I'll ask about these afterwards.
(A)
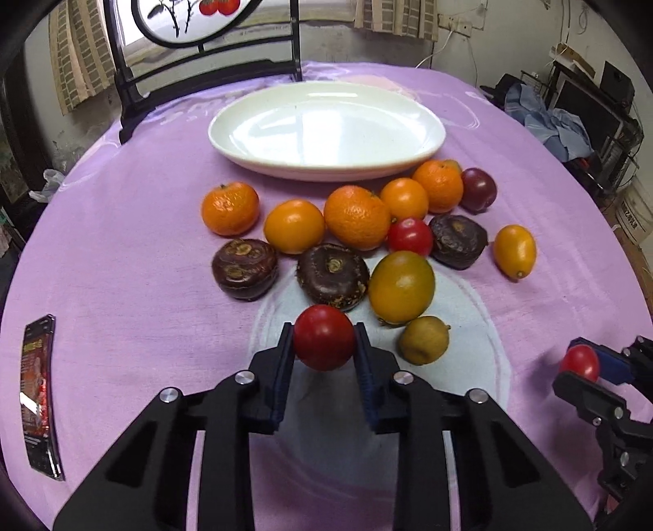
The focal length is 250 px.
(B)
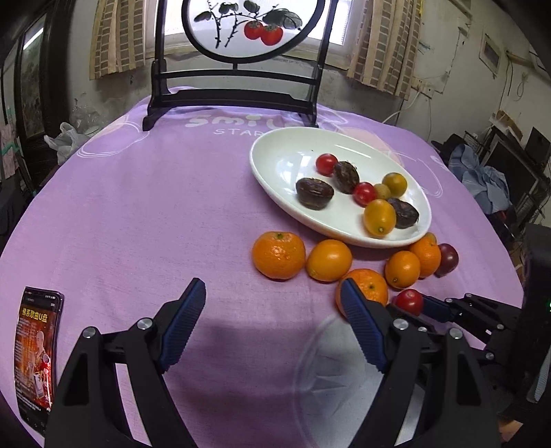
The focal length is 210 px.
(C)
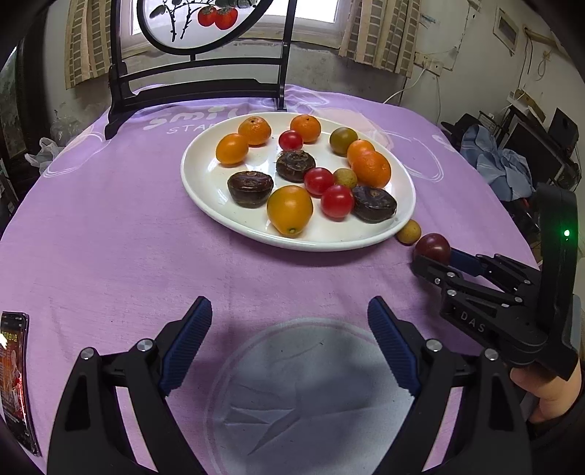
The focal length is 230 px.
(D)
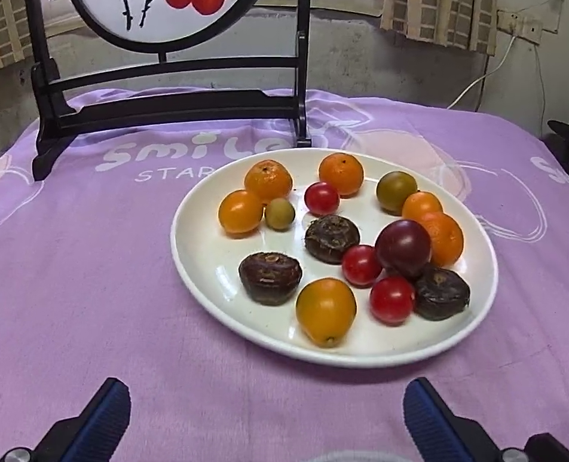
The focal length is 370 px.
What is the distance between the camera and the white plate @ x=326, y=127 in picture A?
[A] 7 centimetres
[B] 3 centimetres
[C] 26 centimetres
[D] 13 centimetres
[C]
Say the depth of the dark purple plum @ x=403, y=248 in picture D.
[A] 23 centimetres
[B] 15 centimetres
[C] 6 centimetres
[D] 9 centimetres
[A]
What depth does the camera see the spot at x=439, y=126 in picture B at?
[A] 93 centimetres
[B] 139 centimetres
[A]
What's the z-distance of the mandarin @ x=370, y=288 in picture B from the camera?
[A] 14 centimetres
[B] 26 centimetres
[A]
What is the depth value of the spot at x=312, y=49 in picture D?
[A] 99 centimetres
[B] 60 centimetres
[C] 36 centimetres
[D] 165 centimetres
[A]
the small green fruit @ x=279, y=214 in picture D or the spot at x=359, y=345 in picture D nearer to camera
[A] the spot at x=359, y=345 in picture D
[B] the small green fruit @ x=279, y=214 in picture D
[A]
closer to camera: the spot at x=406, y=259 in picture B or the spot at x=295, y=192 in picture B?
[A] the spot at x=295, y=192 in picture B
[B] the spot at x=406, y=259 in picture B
[B]
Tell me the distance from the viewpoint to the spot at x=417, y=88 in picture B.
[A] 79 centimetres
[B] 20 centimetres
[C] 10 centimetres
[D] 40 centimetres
[A]
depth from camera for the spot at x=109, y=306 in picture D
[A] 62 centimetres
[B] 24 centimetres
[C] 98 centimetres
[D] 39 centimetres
[B]
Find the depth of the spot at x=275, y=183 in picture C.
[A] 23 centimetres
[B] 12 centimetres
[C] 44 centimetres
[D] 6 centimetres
[A]
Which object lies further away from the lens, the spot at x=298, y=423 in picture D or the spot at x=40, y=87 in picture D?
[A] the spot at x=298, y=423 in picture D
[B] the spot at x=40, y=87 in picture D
[B]
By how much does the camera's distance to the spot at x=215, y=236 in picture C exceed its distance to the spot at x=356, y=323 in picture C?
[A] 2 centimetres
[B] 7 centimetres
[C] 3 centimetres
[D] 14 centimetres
[C]
